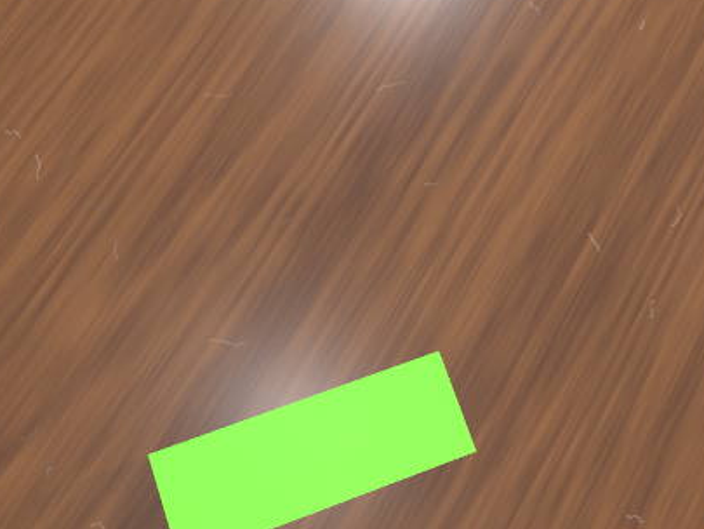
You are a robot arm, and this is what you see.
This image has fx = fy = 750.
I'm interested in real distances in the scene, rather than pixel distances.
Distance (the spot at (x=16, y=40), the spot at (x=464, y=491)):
28.5 cm
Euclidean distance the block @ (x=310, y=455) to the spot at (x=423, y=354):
7.0 cm
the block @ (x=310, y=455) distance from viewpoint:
29.4 cm
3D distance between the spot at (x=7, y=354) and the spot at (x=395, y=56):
22.0 cm
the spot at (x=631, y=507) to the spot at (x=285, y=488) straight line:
15.1 cm
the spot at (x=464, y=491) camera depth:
32.1 cm
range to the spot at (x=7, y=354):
31.6 cm
